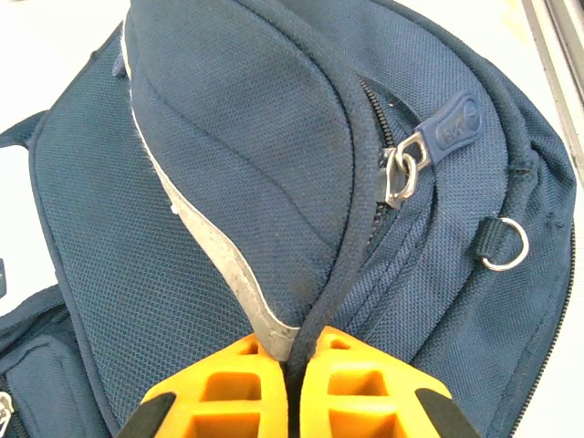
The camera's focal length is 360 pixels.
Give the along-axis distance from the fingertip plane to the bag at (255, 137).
0.5 inches.
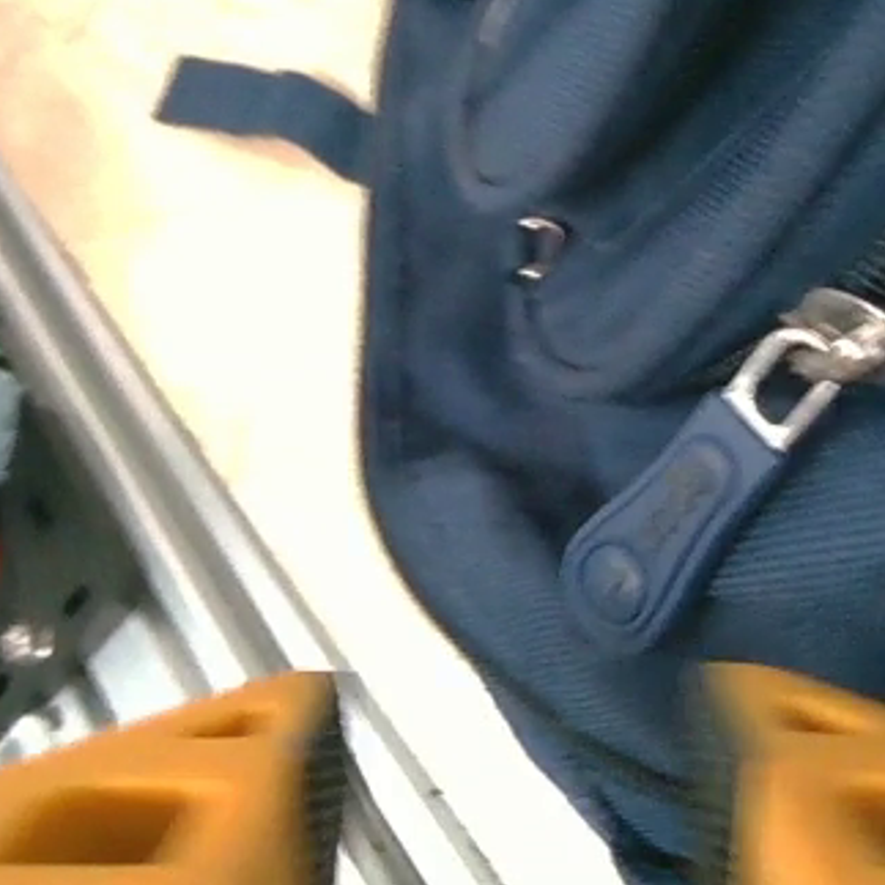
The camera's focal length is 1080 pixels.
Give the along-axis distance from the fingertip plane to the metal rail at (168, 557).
6.7 inches.
